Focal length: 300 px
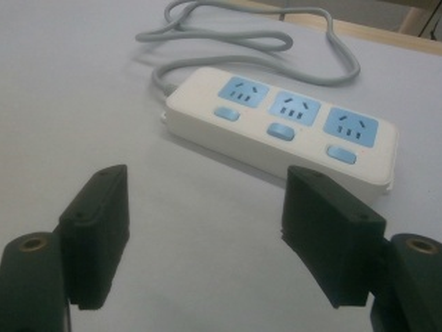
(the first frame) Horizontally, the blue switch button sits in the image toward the right.
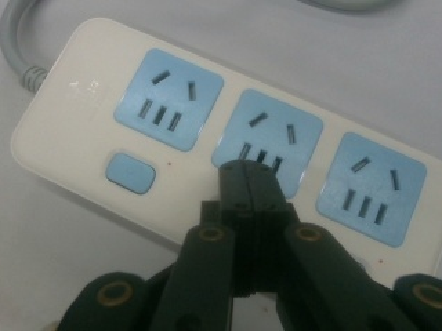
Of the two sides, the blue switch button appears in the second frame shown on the left.
